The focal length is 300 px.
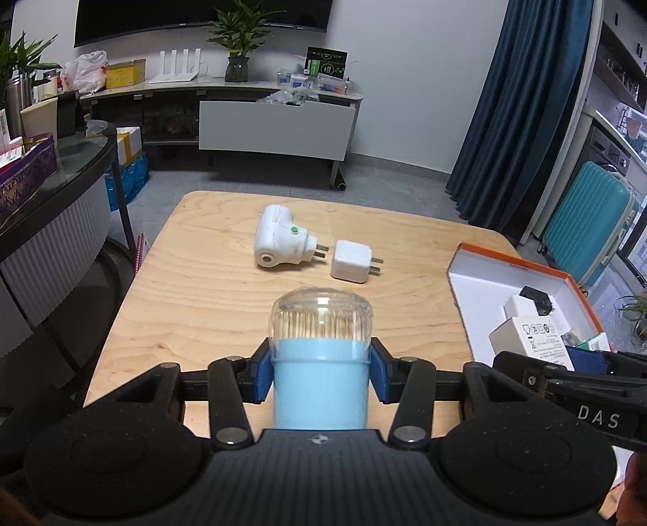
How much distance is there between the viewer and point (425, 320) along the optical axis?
0.29m

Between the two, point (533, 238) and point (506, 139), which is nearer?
point (506, 139)

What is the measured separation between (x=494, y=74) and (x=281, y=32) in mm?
1010

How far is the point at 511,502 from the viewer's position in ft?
0.12

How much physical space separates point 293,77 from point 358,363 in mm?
1221

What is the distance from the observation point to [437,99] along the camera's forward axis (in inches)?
49.83

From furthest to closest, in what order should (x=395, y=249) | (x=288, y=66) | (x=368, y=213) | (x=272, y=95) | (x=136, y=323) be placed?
(x=288, y=66) > (x=272, y=95) > (x=368, y=213) > (x=395, y=249) > (x=136, y=323)

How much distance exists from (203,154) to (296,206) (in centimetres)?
118.1

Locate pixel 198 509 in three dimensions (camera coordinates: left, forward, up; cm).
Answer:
(2.1, 3.8, -4.0)

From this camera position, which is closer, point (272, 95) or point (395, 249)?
point (395, 249)

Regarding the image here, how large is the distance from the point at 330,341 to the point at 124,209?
0.67 meters

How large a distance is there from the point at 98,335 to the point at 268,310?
548 millimetres

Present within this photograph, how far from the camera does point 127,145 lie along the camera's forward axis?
860 millimetres

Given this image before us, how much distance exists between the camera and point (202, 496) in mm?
40

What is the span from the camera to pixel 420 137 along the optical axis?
4.709 ft

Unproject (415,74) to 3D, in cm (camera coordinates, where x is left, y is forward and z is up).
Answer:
(-46.1, 117.8, 99.5)

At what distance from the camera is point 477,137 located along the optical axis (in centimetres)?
120.7

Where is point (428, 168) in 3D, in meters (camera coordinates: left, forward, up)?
(-0.611, 1.566, 0.629)

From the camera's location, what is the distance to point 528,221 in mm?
1087

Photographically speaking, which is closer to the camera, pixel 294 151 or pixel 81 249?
pixel 81 249

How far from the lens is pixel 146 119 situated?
3.106 ft

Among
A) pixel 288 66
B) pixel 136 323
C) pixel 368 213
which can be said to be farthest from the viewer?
pixel 288 66

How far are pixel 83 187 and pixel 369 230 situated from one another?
1.360ft
